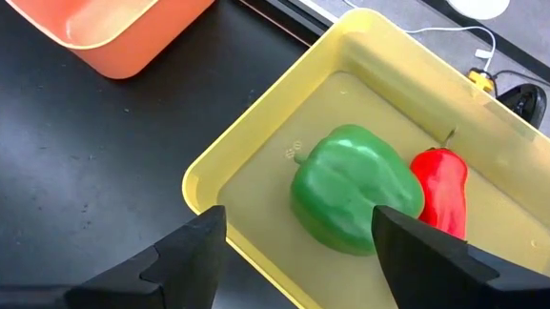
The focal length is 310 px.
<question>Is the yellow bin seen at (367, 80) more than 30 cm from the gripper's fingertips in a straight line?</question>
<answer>No.</answer>
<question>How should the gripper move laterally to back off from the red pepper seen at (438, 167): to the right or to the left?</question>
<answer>Left.</answer>
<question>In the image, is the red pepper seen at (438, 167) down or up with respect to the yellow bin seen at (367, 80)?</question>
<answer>Down.</answer>
